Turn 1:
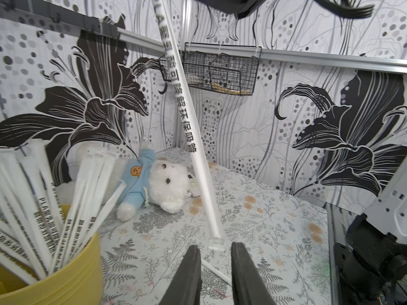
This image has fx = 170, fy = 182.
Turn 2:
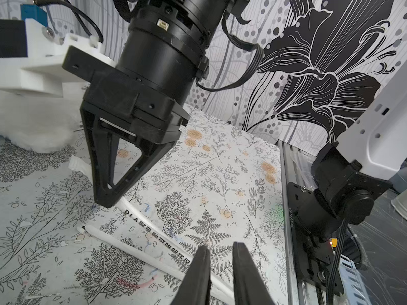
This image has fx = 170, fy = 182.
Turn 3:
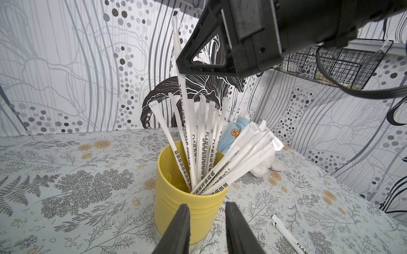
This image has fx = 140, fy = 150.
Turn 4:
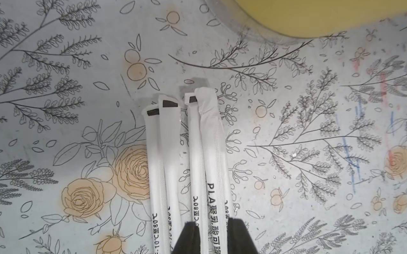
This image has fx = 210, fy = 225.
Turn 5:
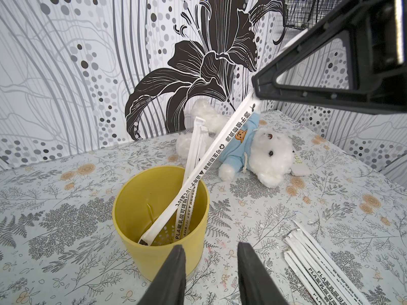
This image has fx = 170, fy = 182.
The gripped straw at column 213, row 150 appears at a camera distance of 5.6 inches.
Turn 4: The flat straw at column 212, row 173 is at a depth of 6.3 inches.
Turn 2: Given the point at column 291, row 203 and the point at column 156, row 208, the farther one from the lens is the point at column 291, row 203.
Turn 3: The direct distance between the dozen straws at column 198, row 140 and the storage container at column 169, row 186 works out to 4.0 inches.
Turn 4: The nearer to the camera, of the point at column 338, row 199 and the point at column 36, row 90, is the point at column 36, row 90.
